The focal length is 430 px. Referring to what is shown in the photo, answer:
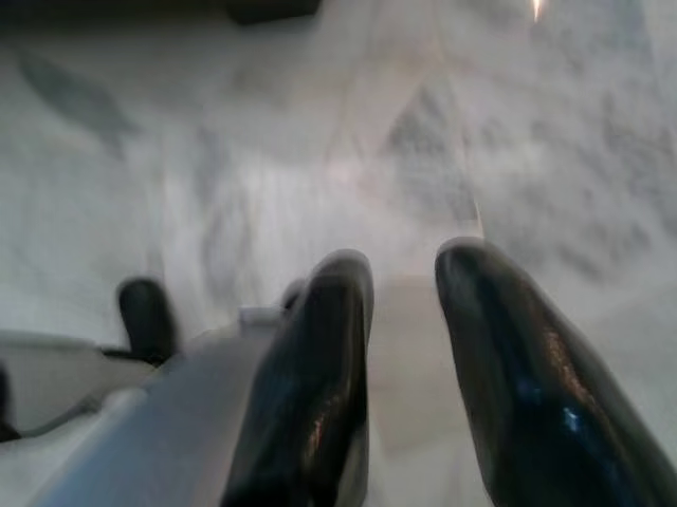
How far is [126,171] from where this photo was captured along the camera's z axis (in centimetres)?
64.9

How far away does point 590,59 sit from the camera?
0.674 meters

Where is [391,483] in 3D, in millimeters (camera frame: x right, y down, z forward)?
(85, 357, 647)

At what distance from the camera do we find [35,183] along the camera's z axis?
644mm

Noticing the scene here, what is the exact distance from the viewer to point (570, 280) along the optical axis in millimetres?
662

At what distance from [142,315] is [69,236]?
6.65 inches

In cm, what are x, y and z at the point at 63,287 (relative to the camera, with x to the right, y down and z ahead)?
(-40.6, 6.1, 64.4)

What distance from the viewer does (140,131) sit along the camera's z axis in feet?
2.139

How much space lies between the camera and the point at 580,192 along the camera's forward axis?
2.182 feet

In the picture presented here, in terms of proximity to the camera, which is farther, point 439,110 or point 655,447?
point 439,110

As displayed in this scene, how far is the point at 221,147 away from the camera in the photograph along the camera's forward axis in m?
0.652

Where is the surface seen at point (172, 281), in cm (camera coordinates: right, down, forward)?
(-24.5, 5.2, 64.9)

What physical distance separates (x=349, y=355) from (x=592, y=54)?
0.800m

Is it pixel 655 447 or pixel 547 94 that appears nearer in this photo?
pixel 655 447

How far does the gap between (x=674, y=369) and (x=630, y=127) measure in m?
0.382

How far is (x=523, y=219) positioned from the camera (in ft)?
2.174

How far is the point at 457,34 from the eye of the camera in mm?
664

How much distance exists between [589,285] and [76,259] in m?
0.782

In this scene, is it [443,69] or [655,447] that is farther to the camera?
[443,69]

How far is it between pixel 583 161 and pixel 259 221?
0.510 meters

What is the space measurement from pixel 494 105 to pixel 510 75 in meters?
0.054
